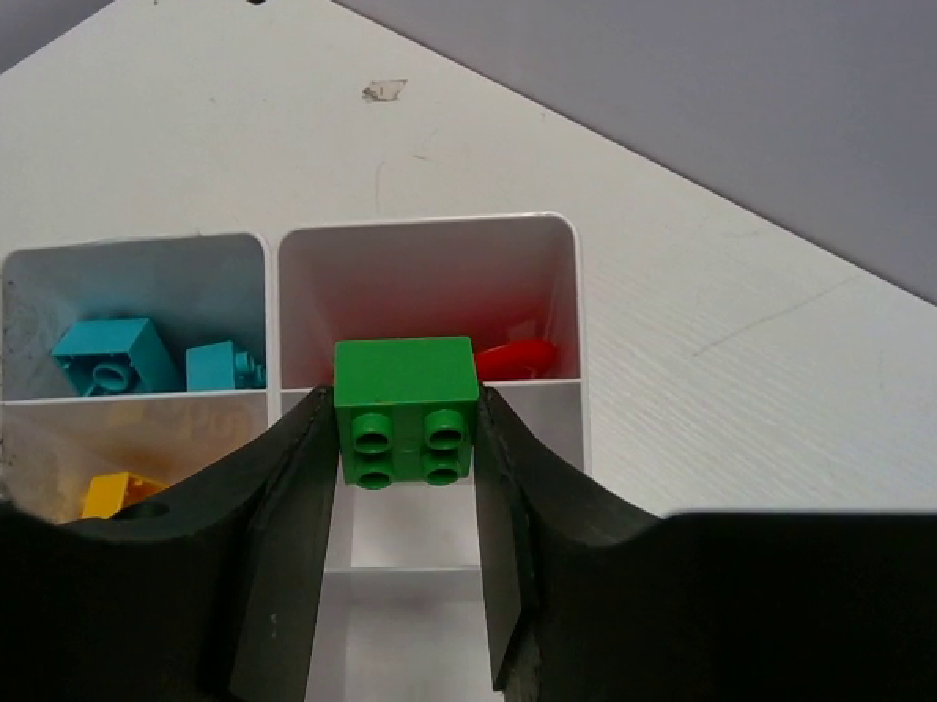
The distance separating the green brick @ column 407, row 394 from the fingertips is 1.6 centimeters.
